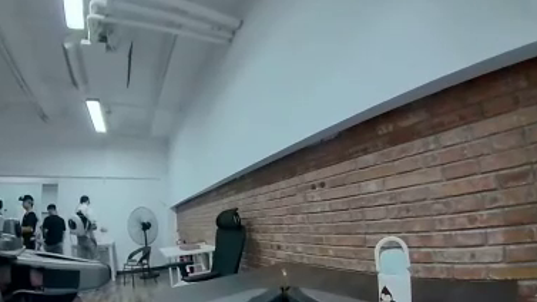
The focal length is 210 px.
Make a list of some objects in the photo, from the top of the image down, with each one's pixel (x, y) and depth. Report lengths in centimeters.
- black office chair: [230, 237]; 166.6 cm
- white table: [201, 261]; 210.0 cm
- black office chair: [137, 261]; 355.0 cm

